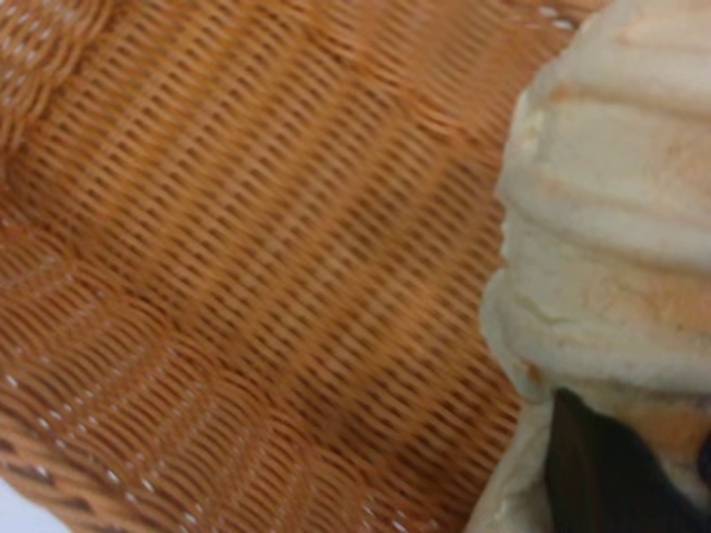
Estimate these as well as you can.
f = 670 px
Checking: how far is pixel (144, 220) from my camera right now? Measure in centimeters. 26.4
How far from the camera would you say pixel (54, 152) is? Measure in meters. 0.265
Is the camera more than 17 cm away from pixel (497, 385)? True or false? True.
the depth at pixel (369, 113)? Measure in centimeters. 26.2
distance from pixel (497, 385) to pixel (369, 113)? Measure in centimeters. 11.5
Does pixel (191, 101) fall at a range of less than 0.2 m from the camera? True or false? False.
